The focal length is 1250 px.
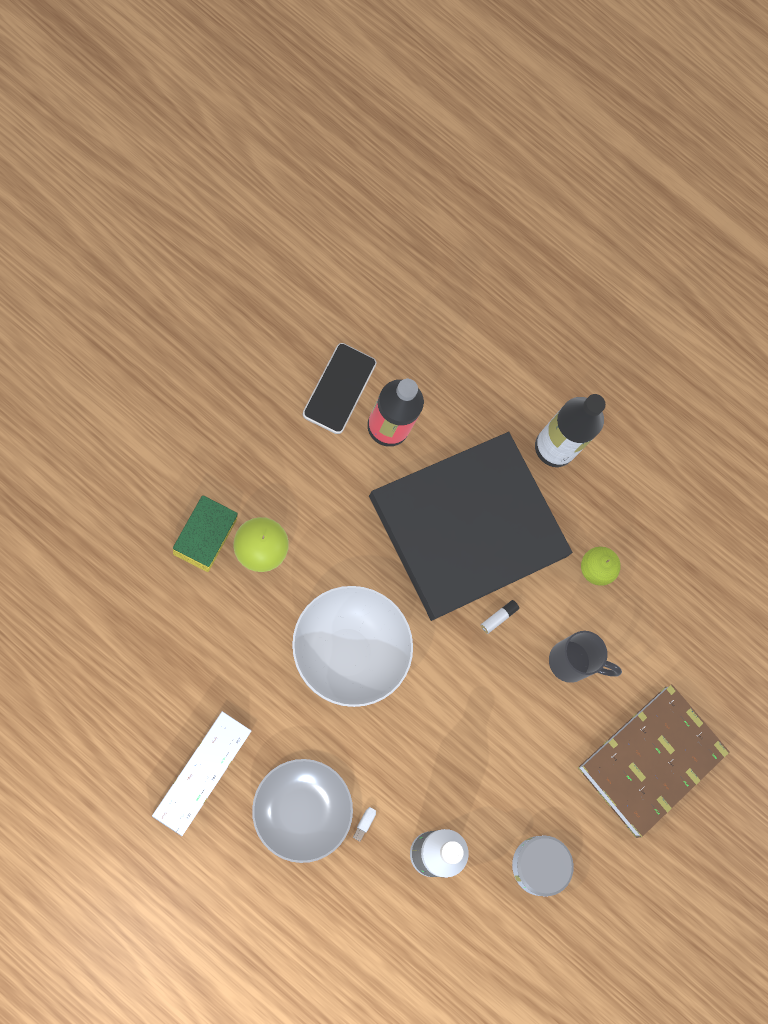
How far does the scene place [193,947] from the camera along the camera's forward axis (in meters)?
1.732

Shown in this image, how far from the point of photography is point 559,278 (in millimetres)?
2121

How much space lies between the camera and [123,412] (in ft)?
6.318

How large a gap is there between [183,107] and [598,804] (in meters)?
1.314

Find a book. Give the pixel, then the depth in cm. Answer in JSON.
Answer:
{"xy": [653, 760], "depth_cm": 189.2}

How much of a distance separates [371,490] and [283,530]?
17.5 centimetres

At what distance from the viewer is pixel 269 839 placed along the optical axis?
176.9 cm

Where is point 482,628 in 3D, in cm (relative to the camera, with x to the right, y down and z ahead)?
(15.2, 17.9, 192.1)

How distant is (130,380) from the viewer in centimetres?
194.2

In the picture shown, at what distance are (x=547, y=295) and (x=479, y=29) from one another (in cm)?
52.3

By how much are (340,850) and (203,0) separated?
1436mm

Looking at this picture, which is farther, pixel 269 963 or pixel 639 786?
pixel 639 786

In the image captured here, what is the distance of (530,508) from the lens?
1.964 meters

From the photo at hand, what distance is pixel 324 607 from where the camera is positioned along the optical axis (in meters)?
1.867

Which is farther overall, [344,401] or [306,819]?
[344,401]

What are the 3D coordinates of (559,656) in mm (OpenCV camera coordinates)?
(265, 218, 1881)

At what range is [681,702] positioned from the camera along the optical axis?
1.925 meters

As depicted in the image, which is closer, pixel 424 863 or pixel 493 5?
pixel 424 863

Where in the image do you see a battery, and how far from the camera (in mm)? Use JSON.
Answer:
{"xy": [499, 616], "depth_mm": 1920}
